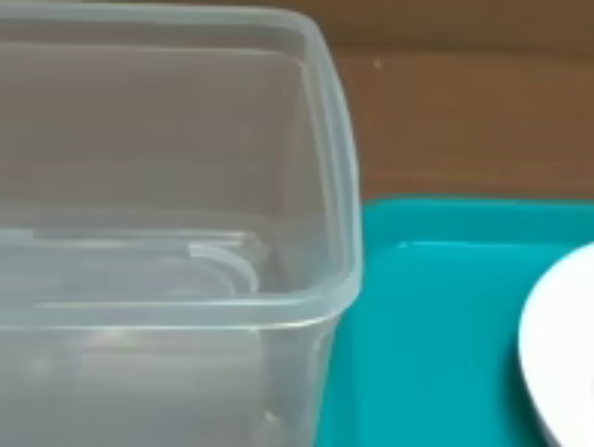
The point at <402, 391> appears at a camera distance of 13.7in.
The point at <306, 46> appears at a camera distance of 13.6in.
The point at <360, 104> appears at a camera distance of 21.3in.
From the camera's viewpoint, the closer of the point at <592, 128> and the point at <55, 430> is the point at <55, 430>.
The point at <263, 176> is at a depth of 15.4in.
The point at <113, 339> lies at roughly 9.2in from the camera.
